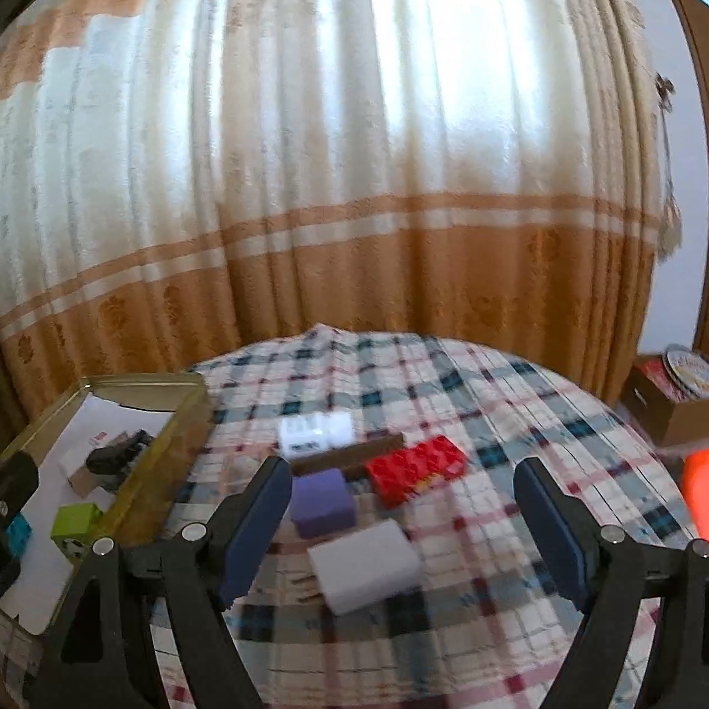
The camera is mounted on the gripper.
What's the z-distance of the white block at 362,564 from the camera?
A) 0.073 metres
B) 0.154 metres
B

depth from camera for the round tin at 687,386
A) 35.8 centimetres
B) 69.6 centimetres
B

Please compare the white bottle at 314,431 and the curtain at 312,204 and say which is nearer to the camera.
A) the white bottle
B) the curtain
A

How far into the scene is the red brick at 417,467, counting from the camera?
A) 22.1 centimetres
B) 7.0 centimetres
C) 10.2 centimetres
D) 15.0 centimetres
A

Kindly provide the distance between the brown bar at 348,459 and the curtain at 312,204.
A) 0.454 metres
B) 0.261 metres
A

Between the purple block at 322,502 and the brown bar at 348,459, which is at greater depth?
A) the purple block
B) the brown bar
B

